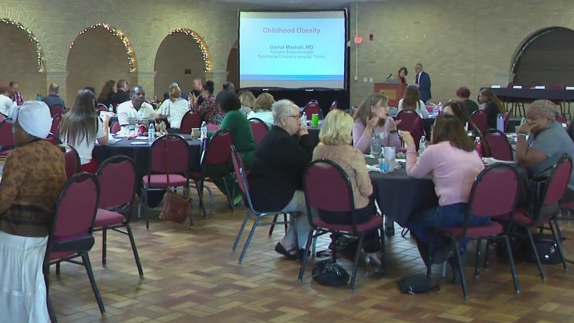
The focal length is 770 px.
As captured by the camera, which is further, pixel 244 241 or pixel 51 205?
pixel 244 241

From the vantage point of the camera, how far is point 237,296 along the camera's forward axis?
543 cm

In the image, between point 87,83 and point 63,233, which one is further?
point 87,83

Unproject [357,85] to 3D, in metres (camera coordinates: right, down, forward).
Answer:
(1.92, -2.08, 21.22)

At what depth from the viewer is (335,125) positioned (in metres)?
5.50

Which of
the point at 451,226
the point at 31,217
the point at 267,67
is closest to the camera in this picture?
the point at 31,217

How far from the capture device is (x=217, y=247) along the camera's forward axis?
683cm

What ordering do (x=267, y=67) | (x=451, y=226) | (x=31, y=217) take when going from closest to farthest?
1. (x=31, y=217)
2. (x=451, y=226)
3. (x=267, y=67)

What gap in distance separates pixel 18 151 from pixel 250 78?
14.5m

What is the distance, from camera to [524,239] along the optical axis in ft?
21.0

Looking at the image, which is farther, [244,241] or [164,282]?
[244,241]

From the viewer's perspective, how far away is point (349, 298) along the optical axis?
5.43 m

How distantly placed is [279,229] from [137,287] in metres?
2.22

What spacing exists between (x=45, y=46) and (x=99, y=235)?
32.6 ft

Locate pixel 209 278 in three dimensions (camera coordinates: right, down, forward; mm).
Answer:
(-587, 883, 5863)

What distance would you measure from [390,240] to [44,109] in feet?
12.2

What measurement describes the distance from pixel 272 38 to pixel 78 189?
47.1ft

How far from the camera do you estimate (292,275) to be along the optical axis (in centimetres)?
598

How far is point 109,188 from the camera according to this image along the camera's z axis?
5.40m

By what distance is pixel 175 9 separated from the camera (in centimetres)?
1875

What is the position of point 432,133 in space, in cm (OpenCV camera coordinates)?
(105, -20, 571)

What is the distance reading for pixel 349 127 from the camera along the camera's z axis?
5.56 meters

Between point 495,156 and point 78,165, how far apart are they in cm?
431
